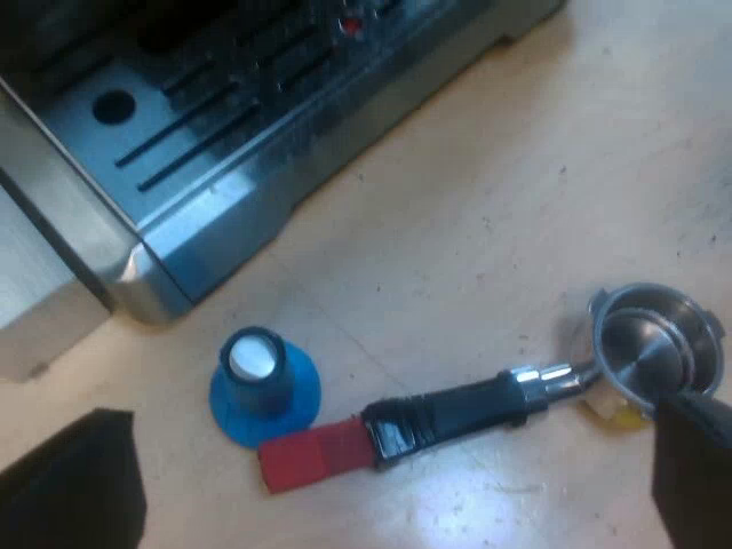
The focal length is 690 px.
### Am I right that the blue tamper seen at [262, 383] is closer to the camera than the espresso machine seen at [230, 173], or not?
Yes.

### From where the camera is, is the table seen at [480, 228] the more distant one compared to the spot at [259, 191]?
Yes.

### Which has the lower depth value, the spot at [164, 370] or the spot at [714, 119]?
The spot at [164, 370].

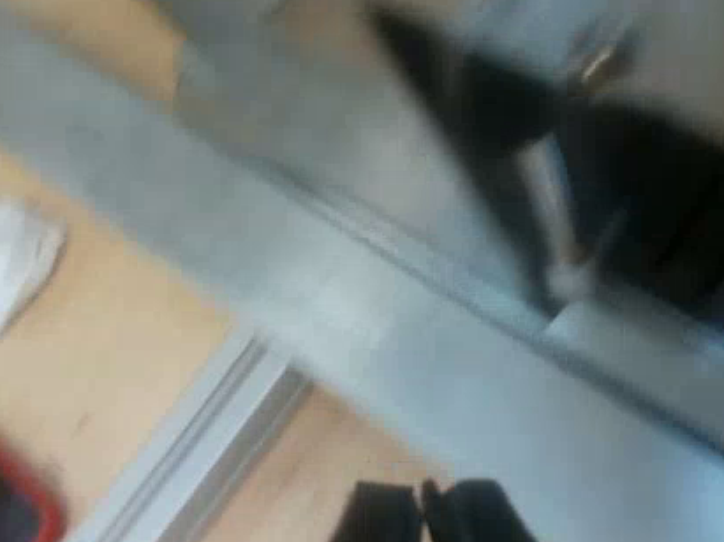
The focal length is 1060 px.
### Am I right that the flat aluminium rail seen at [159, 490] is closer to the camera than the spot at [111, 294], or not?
Yes.

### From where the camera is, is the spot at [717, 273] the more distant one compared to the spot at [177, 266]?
No.

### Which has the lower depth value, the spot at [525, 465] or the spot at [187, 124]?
The spot at [525, 465].

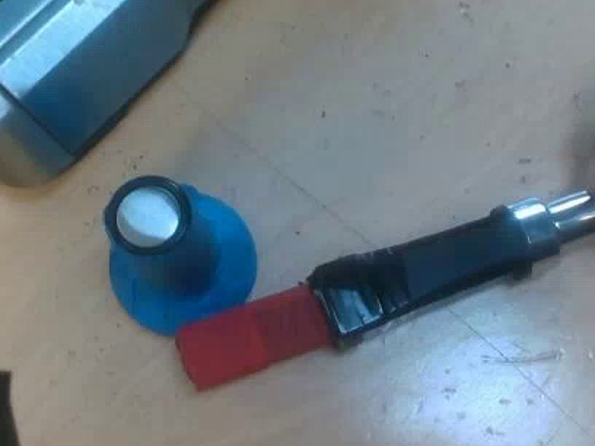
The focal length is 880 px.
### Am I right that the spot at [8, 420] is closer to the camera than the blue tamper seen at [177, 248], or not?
Yes.

